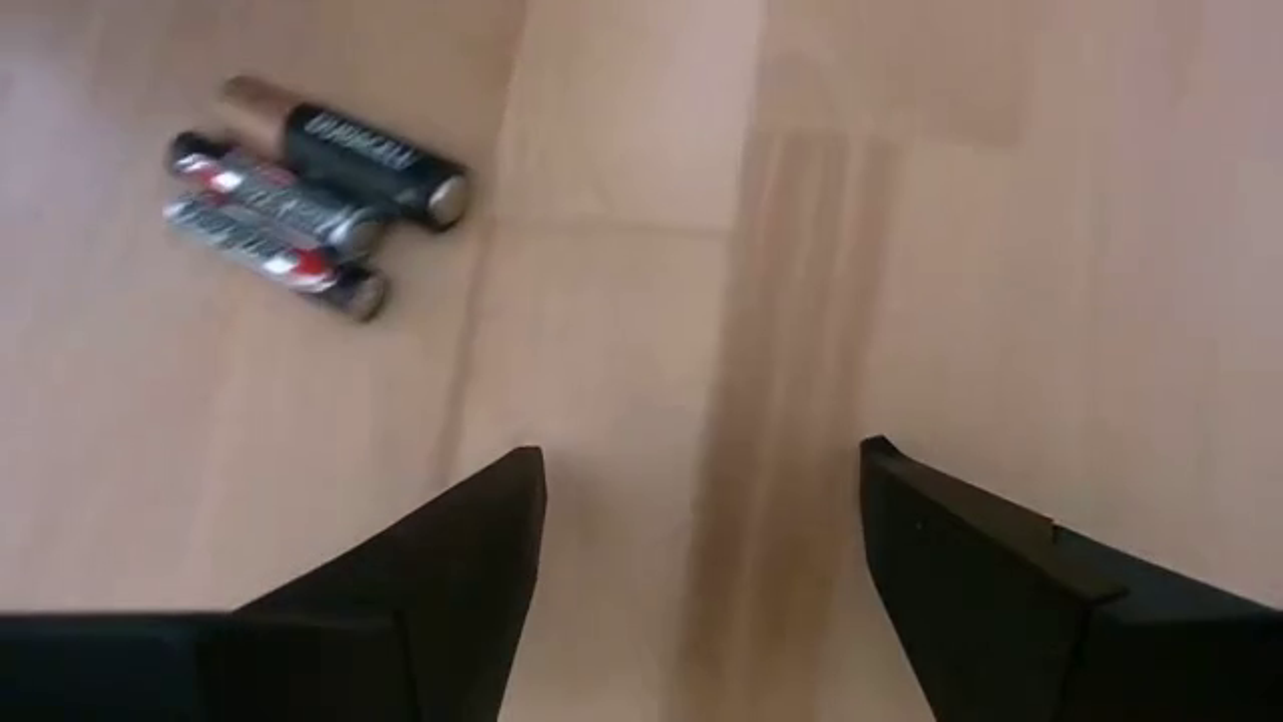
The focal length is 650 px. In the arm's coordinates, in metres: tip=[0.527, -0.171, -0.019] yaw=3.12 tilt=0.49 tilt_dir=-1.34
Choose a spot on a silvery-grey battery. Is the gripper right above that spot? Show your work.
Silvery-grey battery: pixel (345, 287)
Where the gripper would land: (707, 479)
Error right in the picture ~ -0.066 m
Error up in the picture ~ 0.035 m
Picture right, in the arm's axes = (cos(yaw), sin(yaw)) = (cos(3.12), sin(3.12)) = (-1.000, 0.022)
Picture up, in the arm's axes = (-sin(yaw), cos(yaw)) = (-0.022, -1.000)
Move = error right * picture right + error up * picture up = -0.066 * (-1.000, 0.022) + 0.035 * (-0.022, -1.000) = (0.065, -0.036) m
Target = tip + move = (0.527, -0.171) + (0.065, -0.036) = (0.592, -0.207) m
Distance to move = sqrt(0.065**2 + (-0.036)**2) = 0.074 m
Lined up (within 0.02 m)? 0.074 >= 0.02, so no
